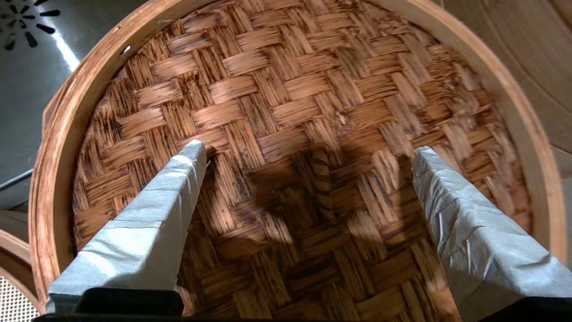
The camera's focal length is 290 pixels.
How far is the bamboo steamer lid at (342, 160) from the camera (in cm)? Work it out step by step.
Actual size ≈ 27.5 cm
Edges: (38, 160), (553, 160)
Apparent size = 553 - 38 = 515 px
Depth = focal length * actual size / apparent size = 290 * 27.5 / 515 = 15.5 cm
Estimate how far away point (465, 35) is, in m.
0.179
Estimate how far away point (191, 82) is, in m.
0.160
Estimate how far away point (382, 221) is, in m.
0.148
